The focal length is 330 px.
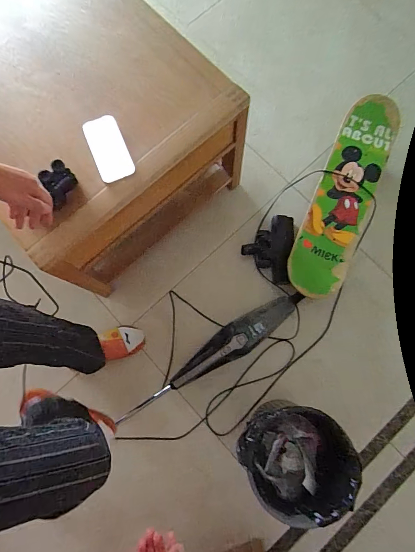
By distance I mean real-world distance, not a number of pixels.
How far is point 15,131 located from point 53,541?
1159 mm

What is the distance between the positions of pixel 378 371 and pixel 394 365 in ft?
0.18

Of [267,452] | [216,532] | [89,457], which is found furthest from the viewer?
[216,532]

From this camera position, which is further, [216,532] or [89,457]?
[216,532]

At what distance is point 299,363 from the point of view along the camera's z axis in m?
1.21

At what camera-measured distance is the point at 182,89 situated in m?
0.86

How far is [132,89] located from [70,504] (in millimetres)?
929

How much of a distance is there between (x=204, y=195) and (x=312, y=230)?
1.295 feet

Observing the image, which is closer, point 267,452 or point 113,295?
point 267,452

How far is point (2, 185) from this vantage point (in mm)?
481

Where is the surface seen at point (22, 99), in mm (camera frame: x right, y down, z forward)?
(-484, -461, 875)

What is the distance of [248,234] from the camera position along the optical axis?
46.71 inches

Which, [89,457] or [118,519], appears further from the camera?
[118,519]

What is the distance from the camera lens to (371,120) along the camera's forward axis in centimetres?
122.0

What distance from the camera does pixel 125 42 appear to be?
911mm

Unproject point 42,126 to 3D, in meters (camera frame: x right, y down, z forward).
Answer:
(-0.430, -0.389, 0.870)

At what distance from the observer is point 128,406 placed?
1013 mm

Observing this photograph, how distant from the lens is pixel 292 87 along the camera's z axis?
1341 millimetres

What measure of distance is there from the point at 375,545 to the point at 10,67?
71.92 inches

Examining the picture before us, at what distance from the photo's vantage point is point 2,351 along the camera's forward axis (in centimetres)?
63.6

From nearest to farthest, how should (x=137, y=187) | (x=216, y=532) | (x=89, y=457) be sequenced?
1. (x=89, y=457)
2. (x=137, y=187)
3. (x=216, y=532)

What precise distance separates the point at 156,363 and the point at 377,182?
3.184 ft

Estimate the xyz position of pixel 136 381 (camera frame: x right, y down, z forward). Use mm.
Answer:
(-225, 334, 1061)
